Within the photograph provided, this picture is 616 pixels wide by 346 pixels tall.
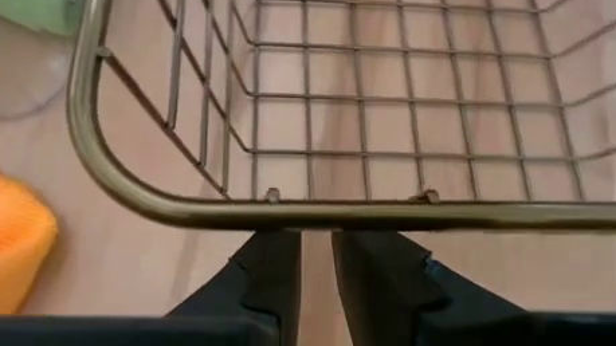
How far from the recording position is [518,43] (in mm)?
243

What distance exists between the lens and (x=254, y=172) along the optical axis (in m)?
0.196

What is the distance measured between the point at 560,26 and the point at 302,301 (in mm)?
209

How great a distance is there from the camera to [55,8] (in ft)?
0.612

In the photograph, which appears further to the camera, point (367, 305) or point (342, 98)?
point (342, 98)

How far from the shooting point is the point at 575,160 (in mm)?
225

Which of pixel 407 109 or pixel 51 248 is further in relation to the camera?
pixel 407 109

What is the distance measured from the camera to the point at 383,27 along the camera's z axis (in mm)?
233

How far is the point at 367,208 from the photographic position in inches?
2.73

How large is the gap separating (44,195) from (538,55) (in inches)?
10.07

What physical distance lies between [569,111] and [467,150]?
64mm

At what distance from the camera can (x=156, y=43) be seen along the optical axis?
0.687ft

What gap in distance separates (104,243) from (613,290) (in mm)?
226

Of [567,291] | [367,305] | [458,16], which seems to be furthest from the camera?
[458,16]

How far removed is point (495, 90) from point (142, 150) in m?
0.180

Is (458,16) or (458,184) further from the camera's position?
(458,16)

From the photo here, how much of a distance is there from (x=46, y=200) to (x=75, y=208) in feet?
0.044

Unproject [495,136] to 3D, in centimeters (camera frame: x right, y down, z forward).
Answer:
(9.3, -1.9, 22.3)

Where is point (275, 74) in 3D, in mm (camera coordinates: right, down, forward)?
(-16, -49, 214)

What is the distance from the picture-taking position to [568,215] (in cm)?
6.9

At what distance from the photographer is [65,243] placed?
175 millimetres

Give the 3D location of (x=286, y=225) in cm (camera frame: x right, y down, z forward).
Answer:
(-0.4, 0.8, 7.0)

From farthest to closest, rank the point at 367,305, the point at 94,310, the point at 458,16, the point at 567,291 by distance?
the point at 458,16 > the point at 567,291 > the point at 94,310 > the point at 367,305
